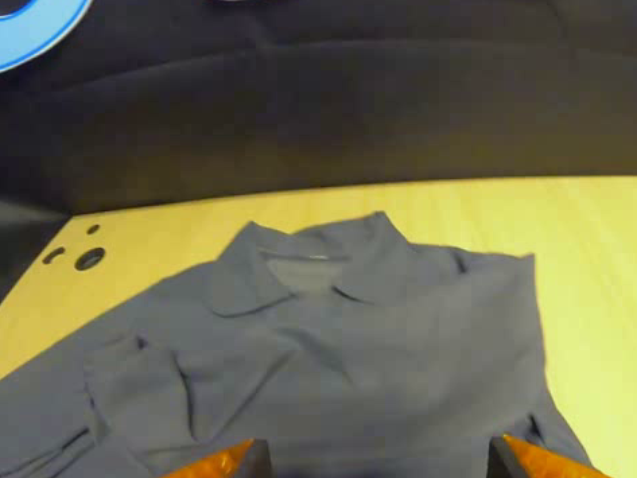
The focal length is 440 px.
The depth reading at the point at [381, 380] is 33.1 cm.
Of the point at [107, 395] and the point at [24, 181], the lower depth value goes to the point at [107, 395].
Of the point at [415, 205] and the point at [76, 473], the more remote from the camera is the point at [415, 205].
